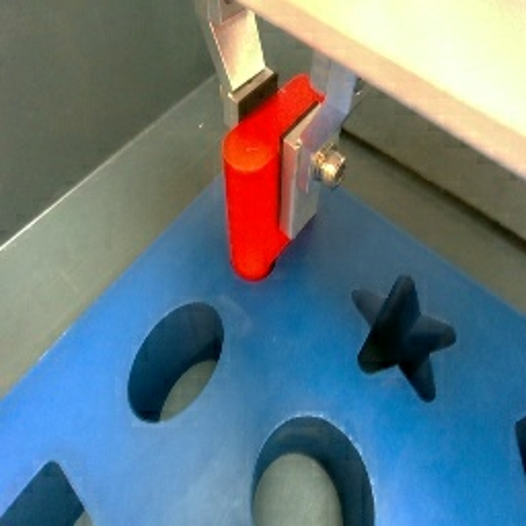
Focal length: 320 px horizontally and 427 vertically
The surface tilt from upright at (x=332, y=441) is 1°.
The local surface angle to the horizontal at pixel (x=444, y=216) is 0°.
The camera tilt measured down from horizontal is 53°.
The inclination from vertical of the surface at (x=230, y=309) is 90°.
